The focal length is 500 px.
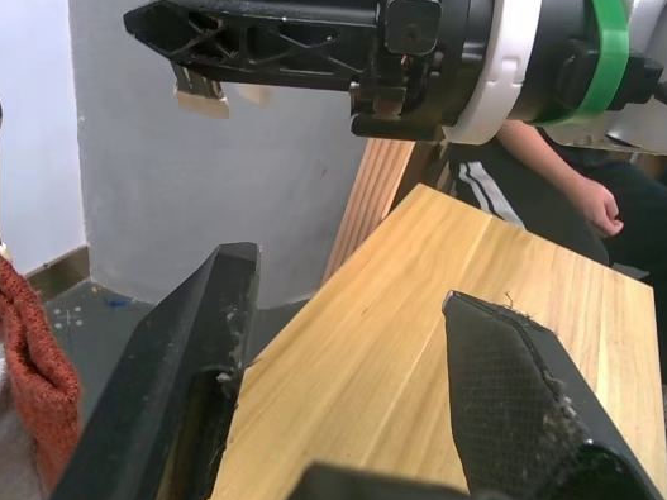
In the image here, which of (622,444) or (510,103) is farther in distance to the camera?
(510,103)

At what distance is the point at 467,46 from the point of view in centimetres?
13.9

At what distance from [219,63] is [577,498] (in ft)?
0.425

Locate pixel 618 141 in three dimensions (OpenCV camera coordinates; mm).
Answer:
(94, -36, 169)

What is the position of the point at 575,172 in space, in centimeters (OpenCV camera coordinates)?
(44.5, -14.2, 93.7)

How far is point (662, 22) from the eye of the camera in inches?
5.69

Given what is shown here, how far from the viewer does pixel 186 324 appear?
6.9 centimetres

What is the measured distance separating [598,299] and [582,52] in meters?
0.353

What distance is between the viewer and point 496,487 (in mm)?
72

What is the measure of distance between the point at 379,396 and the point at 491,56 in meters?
0.223

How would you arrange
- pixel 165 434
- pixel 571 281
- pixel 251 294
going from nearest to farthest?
pixel 165 434
pixel 251 294
pixel 571 281

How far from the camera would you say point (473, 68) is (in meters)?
0.144

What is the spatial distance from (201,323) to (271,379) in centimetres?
25.2

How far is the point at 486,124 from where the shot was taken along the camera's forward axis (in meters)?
0.155

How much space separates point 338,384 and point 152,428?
0.866 ft

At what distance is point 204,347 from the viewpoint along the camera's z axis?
6.6 centimetres

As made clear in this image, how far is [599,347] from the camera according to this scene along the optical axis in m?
0.387

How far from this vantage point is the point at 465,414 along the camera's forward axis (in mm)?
88

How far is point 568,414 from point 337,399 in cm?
24.8

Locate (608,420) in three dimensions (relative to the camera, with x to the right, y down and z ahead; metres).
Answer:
(0.036, 0.022, 0.065)

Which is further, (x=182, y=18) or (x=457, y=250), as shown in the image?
(x=457, y=250)

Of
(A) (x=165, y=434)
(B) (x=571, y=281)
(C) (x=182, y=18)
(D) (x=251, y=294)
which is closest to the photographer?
(A) (x=165, y=434)

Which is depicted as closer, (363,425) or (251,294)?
(251,294)
